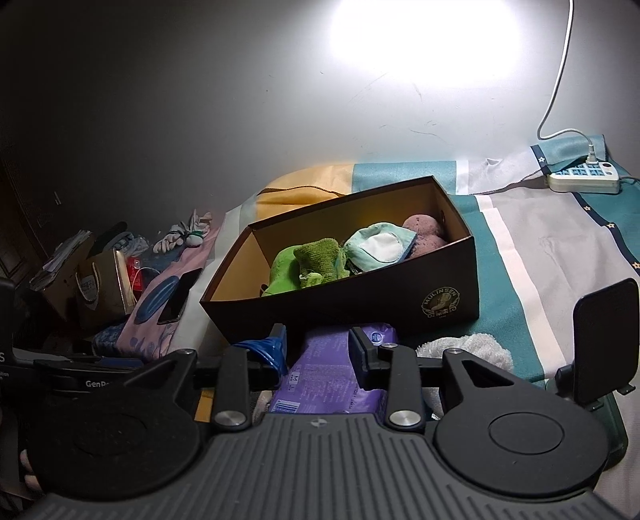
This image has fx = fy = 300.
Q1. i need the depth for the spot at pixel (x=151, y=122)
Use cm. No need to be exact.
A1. 75 cm

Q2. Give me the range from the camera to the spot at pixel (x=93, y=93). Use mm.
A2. 731 mm

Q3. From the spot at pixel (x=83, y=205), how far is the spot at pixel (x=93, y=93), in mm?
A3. 575 mm

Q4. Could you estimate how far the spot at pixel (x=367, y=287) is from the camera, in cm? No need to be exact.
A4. 28 cm

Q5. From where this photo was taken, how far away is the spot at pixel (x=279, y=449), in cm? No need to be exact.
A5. 5 cm

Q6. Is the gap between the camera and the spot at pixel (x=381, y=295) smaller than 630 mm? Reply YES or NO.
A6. YES

